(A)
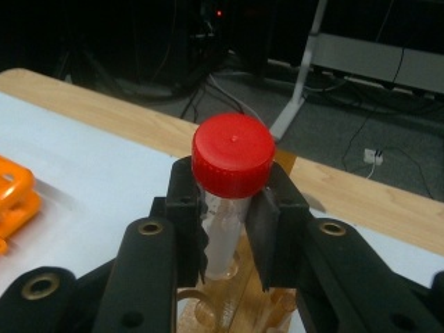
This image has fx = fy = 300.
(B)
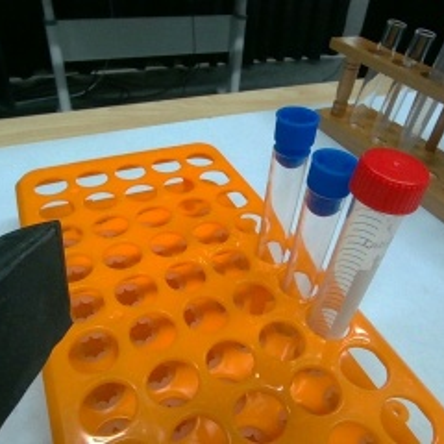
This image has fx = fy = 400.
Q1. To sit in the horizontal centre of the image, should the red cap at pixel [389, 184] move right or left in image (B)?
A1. left

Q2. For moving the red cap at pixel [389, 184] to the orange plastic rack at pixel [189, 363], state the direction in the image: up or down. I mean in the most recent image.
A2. down

